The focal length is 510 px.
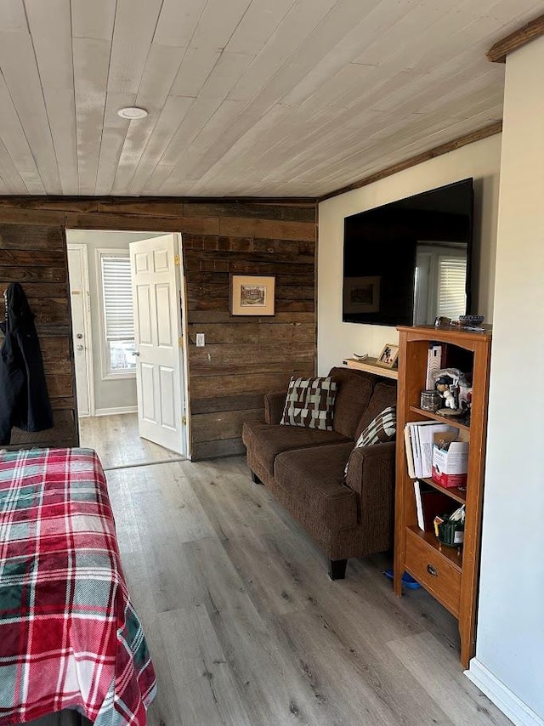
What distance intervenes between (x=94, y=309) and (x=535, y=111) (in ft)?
18.7

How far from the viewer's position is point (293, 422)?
4.08 metres

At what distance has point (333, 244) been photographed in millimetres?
4383

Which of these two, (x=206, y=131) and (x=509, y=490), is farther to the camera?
(x=206, y=131)

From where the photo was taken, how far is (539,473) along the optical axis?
1.71m

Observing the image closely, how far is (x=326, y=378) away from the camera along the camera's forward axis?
413 cm

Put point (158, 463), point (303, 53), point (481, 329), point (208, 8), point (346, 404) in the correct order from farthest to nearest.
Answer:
point (158, 463), point (346, 404), point (481, 329), point (303, 53), point (208, 8)

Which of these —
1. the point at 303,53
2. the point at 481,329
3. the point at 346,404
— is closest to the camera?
the point at 303,53

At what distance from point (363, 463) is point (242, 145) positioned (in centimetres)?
183

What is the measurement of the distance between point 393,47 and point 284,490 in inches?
95.8

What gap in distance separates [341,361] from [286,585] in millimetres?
2116

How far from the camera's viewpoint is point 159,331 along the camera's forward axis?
16.0 feet

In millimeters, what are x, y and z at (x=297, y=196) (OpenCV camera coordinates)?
(221, -1461, 4504)

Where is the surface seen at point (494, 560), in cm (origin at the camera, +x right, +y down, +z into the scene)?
(84, 74, 193)

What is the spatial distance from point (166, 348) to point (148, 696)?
3452 millimetres

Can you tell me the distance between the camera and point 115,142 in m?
2.63

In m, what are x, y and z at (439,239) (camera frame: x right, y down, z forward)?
(0.94, -0.70, 2.89)

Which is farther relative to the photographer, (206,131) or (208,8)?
(206,131)

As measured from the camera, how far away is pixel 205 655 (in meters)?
2.21

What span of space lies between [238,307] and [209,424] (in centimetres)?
109

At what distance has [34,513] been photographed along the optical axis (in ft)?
5.99

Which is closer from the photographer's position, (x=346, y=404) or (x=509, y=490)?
(x=509, y=490)

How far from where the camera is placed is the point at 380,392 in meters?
3.50
